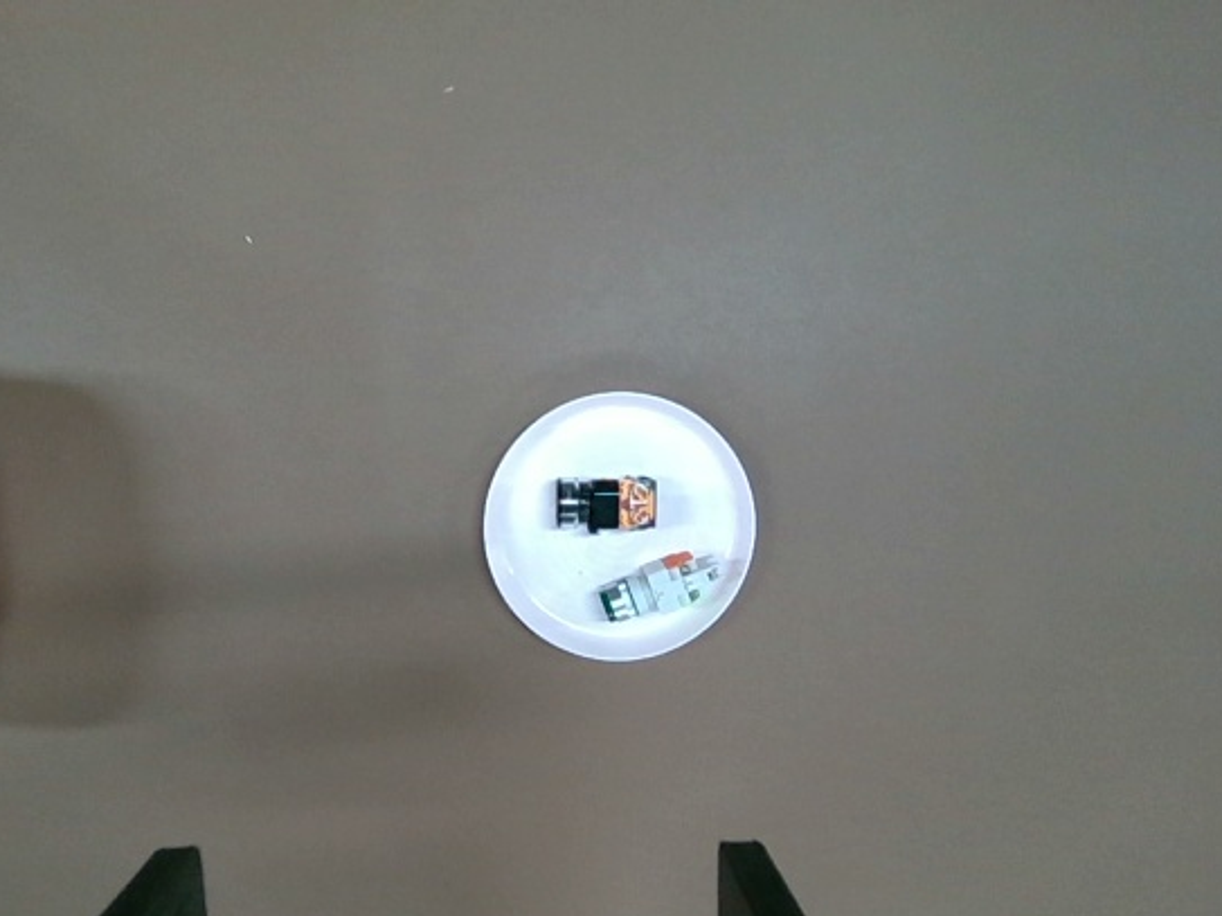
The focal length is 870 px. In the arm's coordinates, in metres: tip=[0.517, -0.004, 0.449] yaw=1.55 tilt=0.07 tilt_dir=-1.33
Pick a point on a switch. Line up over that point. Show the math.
Switch: pixel (660, 586)
Spot straight below the gripper: (537, 543)
Error right in the picture ≈ 0.083 m
Error up in the picture ≈ -0.025 m
Picture right, in the arm's axes = (cos(yaw), sin(yaw)) = (cos(1.55), sin(1.55)) = (0.021, 1.000)
Picture up, in the arm's axes = (-sin(yaw), cos(yaw)) = (-1.000, 0.021)
Move = error right × picture right + error up × picture up = 0.083 × (0.021, 1.000) + (-0.025) × (-1.000, 0.021) = (0.027, 0.082) m
Goal = tip + move = (0.517, -0.004) + (0.027, 0.082) = (0.544, 0.078) m
Length of the move = √(0.027² + 0.082²) = 0.086 m
Lined up already (within 0.02 m)? 0.086 ≥ 0.02, so no
